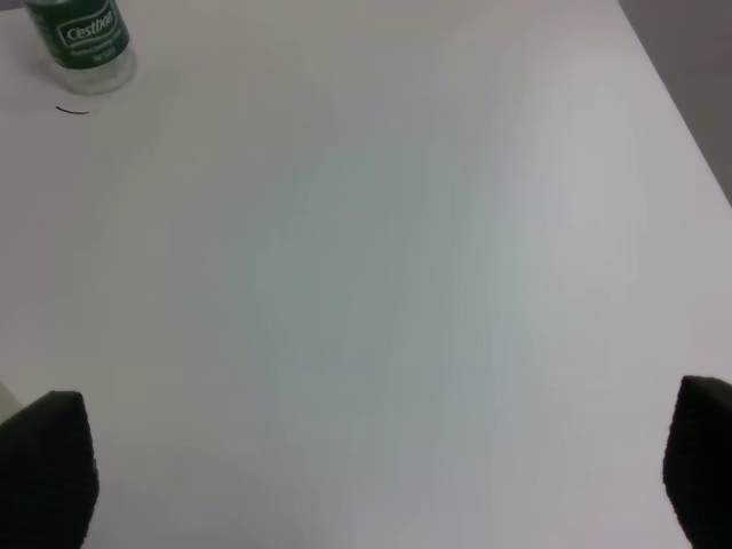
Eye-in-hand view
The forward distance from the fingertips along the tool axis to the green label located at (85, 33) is 38.3cm.
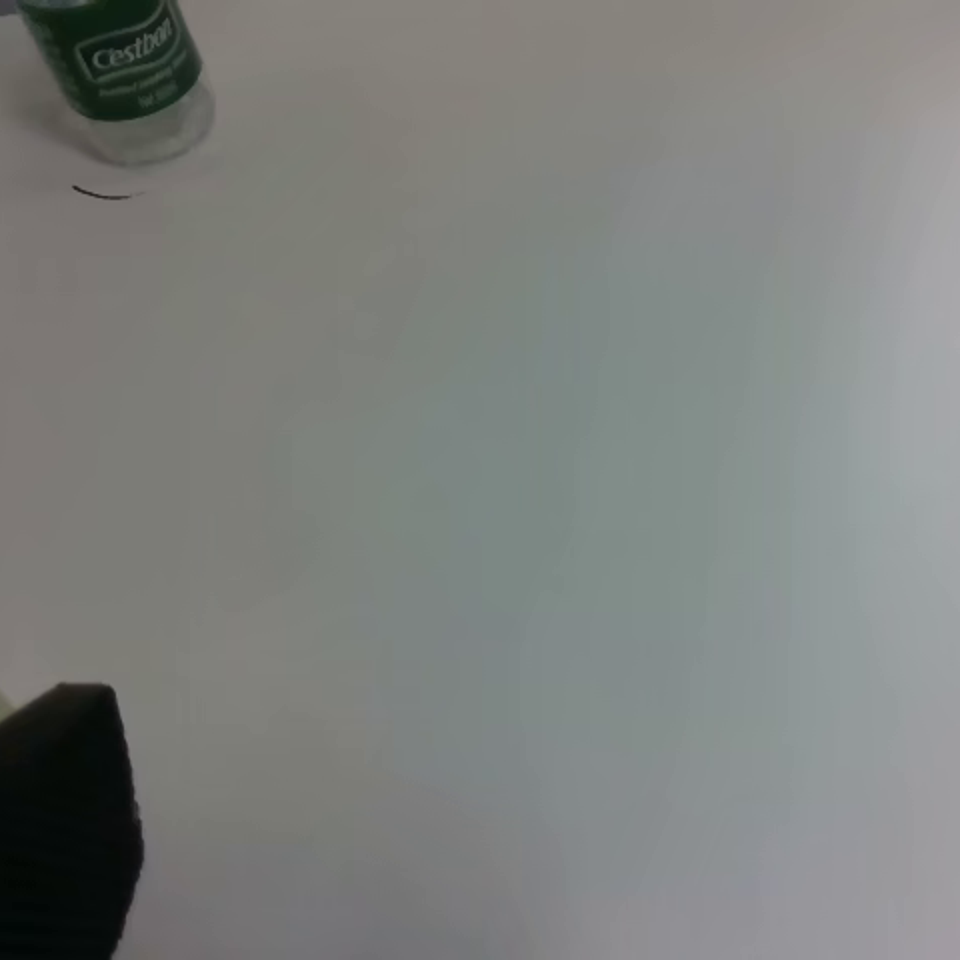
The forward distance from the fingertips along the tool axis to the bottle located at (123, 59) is 38.3cm.
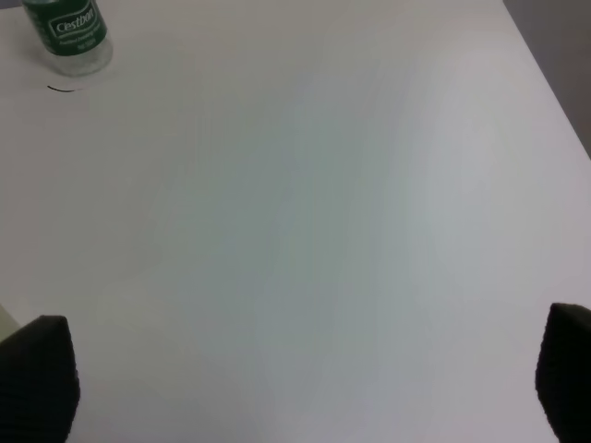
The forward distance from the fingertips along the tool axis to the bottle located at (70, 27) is 38.3cm.
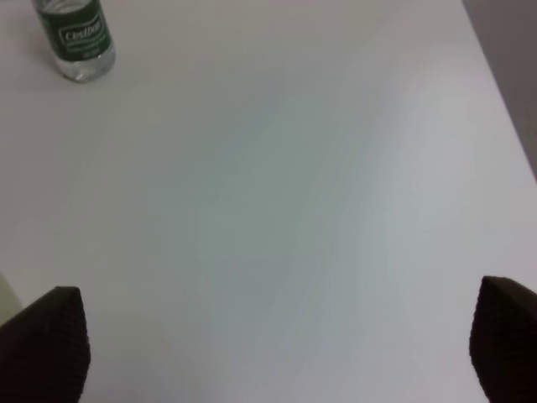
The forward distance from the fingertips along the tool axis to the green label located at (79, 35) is 38.2cm.
